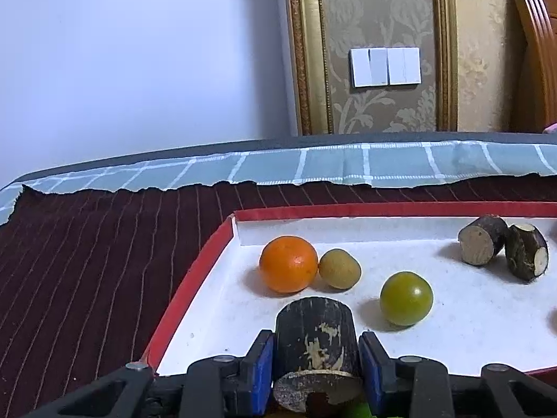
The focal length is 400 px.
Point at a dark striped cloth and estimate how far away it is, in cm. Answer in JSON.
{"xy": [56, 274], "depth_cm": 33.7}
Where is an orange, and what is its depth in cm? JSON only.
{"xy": [288, 263], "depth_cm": 27.6}
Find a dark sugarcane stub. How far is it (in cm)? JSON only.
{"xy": [316, 338], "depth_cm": 13.5}
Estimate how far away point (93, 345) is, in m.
0.249
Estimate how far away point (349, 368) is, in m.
0.130
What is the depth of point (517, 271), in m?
0.275
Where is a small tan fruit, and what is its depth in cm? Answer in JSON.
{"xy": [340, 270], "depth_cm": 27.9}
